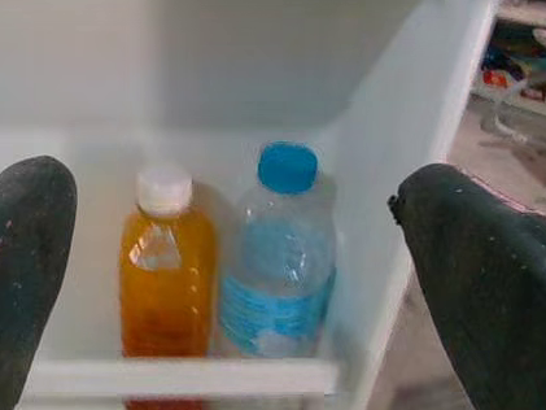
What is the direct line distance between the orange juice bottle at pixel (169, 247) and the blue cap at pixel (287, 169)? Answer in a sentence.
A straight line from the orange juice bottle at pixel (169, 247) to the blue cap at pixel (287, 169) would be 8.1 centimeters long.

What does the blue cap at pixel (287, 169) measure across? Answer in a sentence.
Width-wise, the blue cap at pixel (287, 169) comes in at 2.9 centimeters.

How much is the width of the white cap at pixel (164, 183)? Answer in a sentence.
Side to side, the width of the white cap at pixel (164, 183) is about 3.0 centimeters.

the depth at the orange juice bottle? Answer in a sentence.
Along the camera's viewing axis, the orange juice bottle is 29.3 centimeters out.

